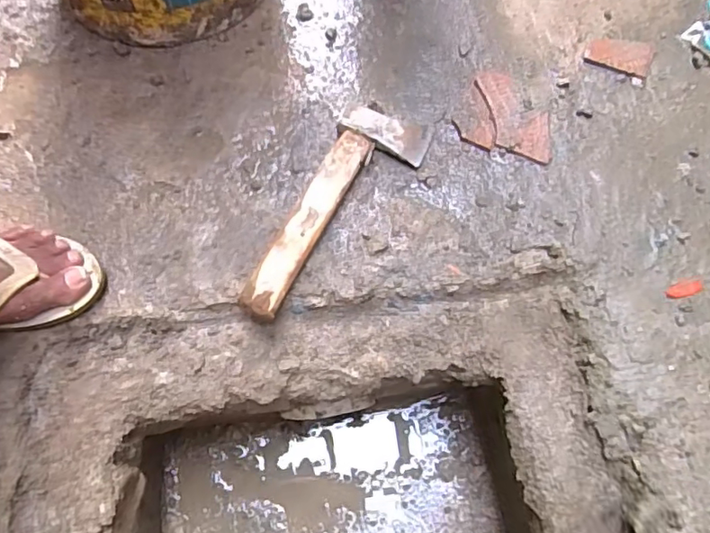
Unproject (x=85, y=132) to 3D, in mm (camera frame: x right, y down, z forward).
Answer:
(-299, -148, 622)

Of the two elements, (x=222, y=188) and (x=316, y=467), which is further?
(x=316, y=467)

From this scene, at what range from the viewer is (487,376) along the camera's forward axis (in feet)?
1.850

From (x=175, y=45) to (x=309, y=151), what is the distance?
0.718 ft

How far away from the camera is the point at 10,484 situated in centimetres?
50.0

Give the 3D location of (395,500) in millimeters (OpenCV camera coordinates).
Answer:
(50, 291, 702)

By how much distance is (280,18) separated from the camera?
0.686 metres

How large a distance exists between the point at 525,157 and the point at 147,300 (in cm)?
42.2

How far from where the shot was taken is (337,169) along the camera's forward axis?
581 millimetres

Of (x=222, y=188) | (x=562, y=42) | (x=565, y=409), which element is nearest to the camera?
(x=565, y=409)

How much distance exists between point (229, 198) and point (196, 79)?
0.162 meters

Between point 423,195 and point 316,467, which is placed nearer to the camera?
point 423,195

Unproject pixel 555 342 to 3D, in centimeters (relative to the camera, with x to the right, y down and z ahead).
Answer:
(20.1, 7.6, 56.2)

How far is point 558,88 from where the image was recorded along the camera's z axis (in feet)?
2.108

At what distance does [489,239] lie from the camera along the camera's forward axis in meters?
0.575

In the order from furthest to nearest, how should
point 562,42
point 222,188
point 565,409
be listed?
1. point 562,42
2. point 222,188
3. point 565,409

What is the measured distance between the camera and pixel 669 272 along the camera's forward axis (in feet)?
1.827

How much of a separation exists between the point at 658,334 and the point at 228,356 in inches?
16.39

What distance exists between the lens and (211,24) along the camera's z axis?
0.663 m

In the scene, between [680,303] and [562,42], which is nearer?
[680,303]

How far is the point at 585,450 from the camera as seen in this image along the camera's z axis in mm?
525

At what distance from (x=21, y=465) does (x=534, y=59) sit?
68.6cm

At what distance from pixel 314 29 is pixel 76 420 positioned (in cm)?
50.9
